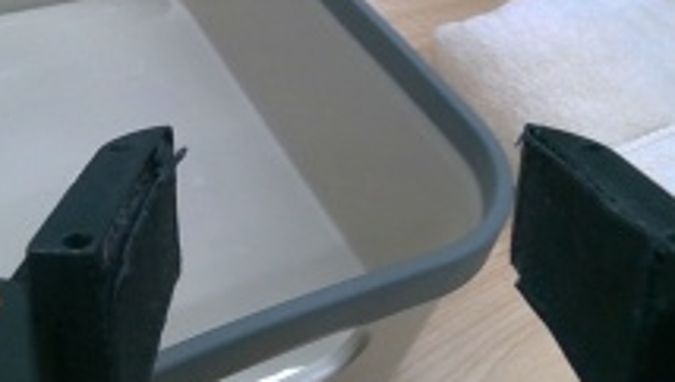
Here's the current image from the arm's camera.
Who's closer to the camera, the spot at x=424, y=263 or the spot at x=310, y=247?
The spot at x=424, y=263 is nearer the lens.

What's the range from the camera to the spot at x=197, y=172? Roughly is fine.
About 28 cm.

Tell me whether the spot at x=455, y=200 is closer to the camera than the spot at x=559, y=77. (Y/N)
Y

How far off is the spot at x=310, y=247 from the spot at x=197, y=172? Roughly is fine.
About 6 cm apart.

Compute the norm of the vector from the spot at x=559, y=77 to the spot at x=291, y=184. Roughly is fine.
Straight line: 12 cm.

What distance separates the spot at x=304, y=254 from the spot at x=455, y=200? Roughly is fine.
My estimate is 8 cm.

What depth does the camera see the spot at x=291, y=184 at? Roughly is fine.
Estimated at 28 cm.

